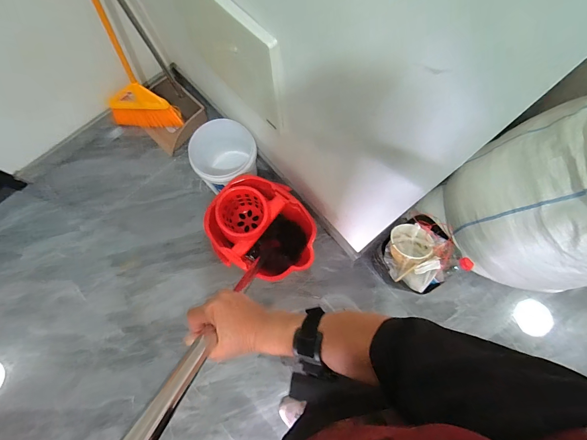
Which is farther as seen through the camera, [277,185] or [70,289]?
[70,289]

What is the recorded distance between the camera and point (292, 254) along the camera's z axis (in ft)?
3.783

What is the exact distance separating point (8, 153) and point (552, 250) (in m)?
2.016

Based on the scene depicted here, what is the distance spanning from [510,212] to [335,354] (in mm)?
845

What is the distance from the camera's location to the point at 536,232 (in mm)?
857

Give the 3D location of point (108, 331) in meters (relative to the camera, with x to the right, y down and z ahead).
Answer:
(-0.729, 0.441, 1.178)

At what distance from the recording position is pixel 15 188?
134.4 centimetres

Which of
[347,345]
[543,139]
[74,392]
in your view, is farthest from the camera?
[74,392]

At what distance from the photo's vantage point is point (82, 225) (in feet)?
4.396

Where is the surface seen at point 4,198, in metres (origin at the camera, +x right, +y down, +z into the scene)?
(-1.298, -0.098, 1.342)

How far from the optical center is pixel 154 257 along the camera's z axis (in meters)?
1.353

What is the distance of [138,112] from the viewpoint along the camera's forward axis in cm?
138.6

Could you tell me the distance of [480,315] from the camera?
1.194 meters

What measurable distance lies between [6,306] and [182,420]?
86.3 centimetres

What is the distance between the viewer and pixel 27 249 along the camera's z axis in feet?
4.122

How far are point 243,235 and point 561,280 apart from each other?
3.230 feet

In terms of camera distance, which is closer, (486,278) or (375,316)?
(375,316)

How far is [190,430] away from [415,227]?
105.2 centimetres

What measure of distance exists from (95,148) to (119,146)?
0.106m

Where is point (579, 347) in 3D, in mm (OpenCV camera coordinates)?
(1053, 471, 1102)

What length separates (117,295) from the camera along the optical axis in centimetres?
122.5

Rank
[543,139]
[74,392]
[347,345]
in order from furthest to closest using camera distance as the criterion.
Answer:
[74,392], [543,139], [347,345]

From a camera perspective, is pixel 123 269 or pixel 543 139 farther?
pixel 123 269
